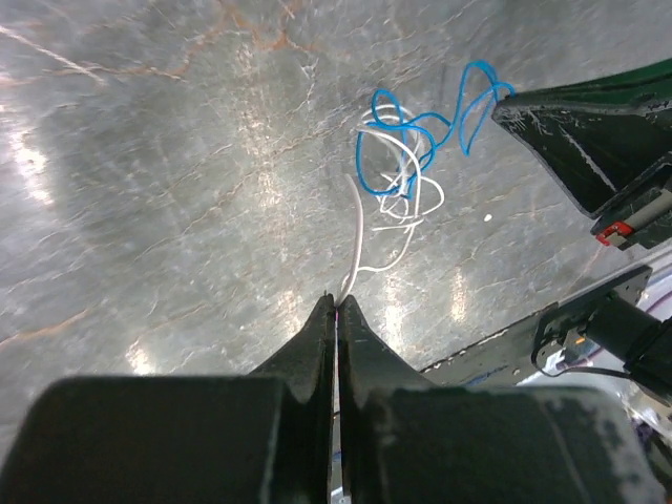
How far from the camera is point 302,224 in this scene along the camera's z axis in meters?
0.251

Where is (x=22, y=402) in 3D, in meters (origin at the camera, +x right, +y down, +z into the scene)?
(-0.173, 0.081, 0.221)

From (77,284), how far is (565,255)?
0.425m

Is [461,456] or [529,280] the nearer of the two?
[461,456]

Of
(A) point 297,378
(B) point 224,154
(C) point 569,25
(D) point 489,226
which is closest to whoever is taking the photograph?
(A) point 297,378

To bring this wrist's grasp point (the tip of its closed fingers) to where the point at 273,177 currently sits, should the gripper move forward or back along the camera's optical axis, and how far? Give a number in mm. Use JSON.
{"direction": "forward", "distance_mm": 78}

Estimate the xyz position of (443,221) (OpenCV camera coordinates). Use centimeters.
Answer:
(7.6, -2.4, 30.9)

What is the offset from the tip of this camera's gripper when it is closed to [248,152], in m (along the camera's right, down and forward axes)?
(-0.047, -0.071, 0.064)

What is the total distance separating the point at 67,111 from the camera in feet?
0.554

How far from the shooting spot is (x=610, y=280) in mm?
507

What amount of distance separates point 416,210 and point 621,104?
0.139 metres

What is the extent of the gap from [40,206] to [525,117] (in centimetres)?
23.9

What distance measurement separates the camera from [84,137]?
0.176 m

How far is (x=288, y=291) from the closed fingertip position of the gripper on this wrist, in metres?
0.127

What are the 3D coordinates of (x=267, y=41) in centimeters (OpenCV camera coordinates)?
(-3.5, -9.9, 19.2)

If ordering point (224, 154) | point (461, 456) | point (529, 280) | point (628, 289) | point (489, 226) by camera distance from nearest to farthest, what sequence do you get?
point (461, 456) → point (224, 154) → point (489, 226) → point (529, 280) → point (628, 289)

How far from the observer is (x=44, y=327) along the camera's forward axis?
20.7 cm

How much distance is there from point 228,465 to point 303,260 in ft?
0.774

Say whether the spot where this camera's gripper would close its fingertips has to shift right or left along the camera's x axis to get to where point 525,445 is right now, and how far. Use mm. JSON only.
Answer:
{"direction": "right", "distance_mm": 16}

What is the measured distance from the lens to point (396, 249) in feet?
0.985

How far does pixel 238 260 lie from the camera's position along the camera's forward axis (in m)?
0.242

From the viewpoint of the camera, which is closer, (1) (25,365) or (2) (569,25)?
(1) (25,365)

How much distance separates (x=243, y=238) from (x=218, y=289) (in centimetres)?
3.5

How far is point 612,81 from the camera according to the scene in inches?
7.51

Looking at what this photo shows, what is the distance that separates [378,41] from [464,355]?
317mm

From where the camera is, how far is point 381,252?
0.294 m
